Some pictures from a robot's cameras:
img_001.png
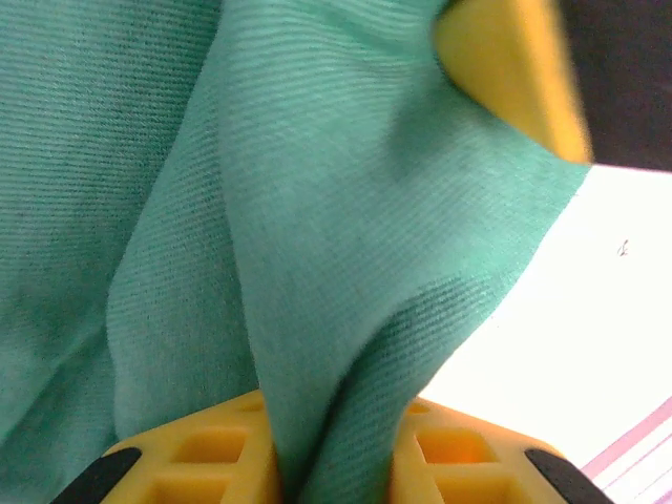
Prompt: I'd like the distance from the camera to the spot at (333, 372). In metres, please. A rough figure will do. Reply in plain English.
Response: Somewhere near 0.07m.

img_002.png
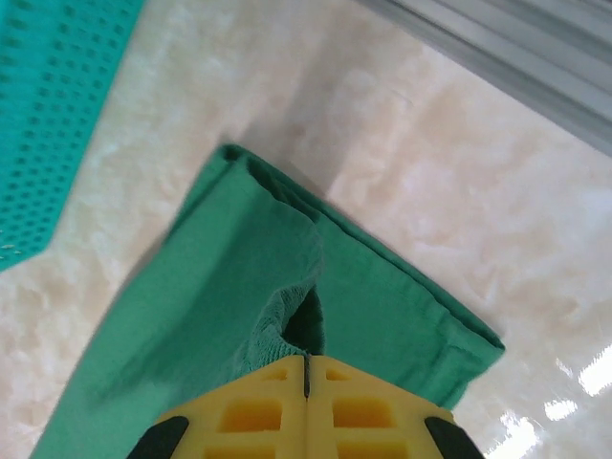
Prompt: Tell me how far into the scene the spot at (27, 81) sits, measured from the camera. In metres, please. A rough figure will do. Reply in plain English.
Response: Close to 0.22m.

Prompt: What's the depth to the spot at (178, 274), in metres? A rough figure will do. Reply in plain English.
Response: I'd estimate 0.28m.

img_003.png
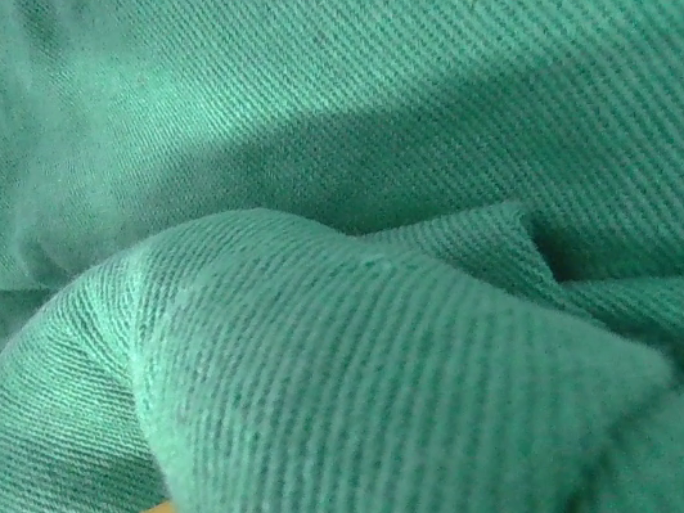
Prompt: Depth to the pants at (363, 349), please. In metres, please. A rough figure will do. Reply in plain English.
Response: 0.06m from the camera.

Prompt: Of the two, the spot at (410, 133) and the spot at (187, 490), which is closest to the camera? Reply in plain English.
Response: The spot at (187, 490).

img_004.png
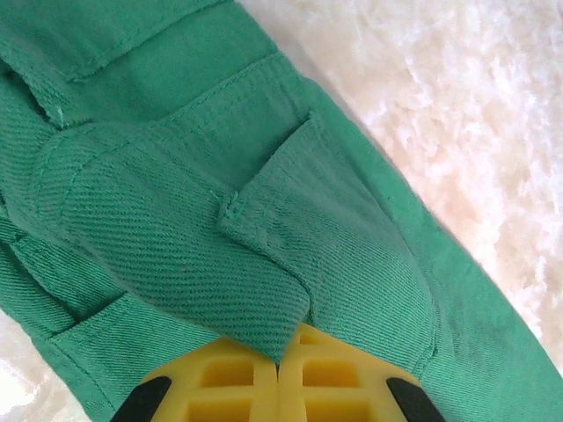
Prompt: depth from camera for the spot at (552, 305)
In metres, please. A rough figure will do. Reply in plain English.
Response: Estimated at 0.34m.

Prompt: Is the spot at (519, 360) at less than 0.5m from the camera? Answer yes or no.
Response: yes

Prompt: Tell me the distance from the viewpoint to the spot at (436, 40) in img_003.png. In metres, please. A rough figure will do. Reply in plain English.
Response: I'd estimate 0.09m.

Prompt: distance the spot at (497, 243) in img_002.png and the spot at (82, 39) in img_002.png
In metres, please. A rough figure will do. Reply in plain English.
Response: It's about 0.28m.

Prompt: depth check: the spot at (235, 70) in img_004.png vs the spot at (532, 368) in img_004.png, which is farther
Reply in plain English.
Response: I think the spot at (532, 368) in img_004.png.

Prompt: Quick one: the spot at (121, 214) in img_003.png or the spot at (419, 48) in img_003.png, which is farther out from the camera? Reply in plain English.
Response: I'd go with the spot at (121, 214) in img_003.png.

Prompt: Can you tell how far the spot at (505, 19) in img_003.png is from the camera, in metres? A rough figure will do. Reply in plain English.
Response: I'd estimate 0.09m.

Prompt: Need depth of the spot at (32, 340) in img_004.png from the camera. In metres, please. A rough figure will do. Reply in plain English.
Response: It's roughly 0.16m from the lens.

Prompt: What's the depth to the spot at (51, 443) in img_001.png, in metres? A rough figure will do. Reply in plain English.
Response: The spot at (51, 443) in img_001.png sits about 0.11m away.

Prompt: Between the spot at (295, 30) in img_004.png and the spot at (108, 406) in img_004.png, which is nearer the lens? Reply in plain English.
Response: The spot at (108, 406) in img_004.png.

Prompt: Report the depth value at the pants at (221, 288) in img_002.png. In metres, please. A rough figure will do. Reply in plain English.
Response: Close to 0.27m.

